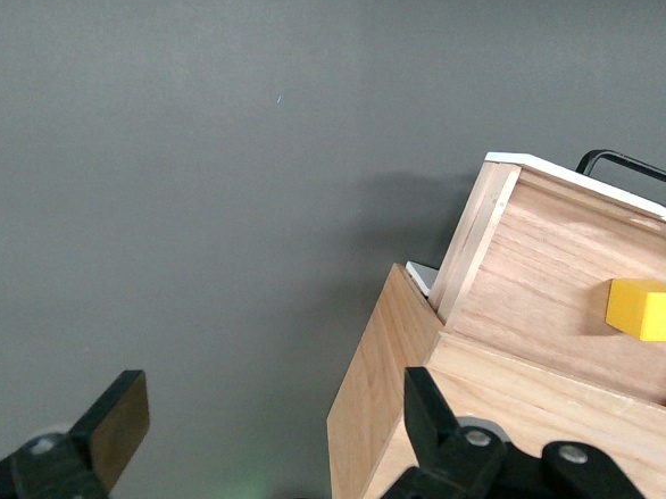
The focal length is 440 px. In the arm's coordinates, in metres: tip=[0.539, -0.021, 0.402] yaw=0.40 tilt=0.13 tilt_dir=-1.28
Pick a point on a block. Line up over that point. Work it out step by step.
Block: pixel (637, 309)
Where the gripper would land: (302, 211)
Offset right in the picture ~ 0.336 m
Offset up in the picture ~ -0.079 m
Picture right, in the arm's axes = (cos(yaw), sin(yaw)) = (cos(0.40), sin(0.40)) = (0.921, 0.389)
Picture up, in the arm's axes = (-sin(yaw), cos(yaw)) = (-0.389, 0.921)
Move = offset right * picture right + offset up * picture up = 0.336 * (0.921, 0.389) + (-0.079) * (-0.389, 0.921) = (0.340, 0.058) m
Target = tip + move = (0.539, -0.021) + (0.340, 0.058) = (0.879, 0.037) m
Length of the move = sqrt(0.340**2 + 0.058**2) = 0.345 m
Lined up before the move (within 0.02 m)? 0.345 >= 0.02, so no
